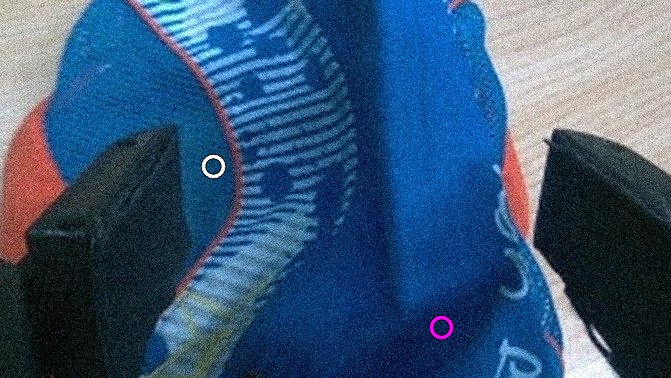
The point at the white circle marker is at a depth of 166 millimetres.
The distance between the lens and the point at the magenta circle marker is 101 millimetres.
